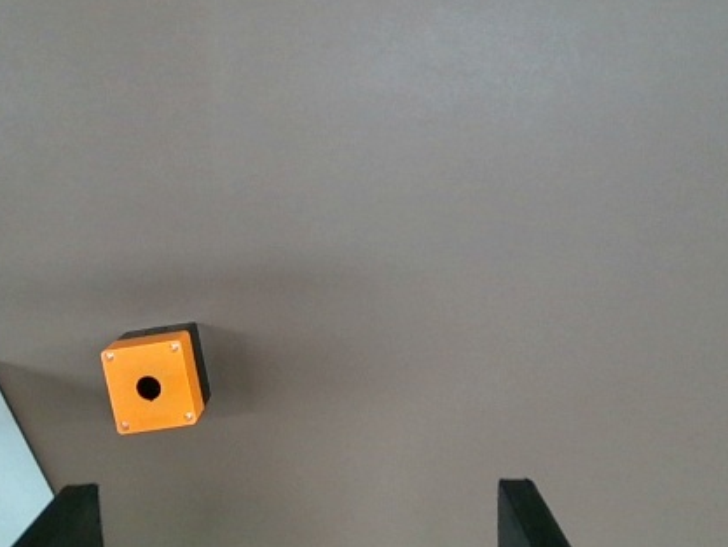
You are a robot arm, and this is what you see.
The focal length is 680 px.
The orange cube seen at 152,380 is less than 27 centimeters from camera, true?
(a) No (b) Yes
(a) No
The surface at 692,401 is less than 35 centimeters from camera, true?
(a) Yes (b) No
(b) No
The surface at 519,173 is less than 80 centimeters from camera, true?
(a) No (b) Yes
(b) Yes
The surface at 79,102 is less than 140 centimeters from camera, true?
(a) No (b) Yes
(b) Yes
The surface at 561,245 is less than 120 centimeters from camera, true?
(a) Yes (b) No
(a) Yes
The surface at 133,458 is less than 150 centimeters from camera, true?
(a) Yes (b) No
(a) Yes
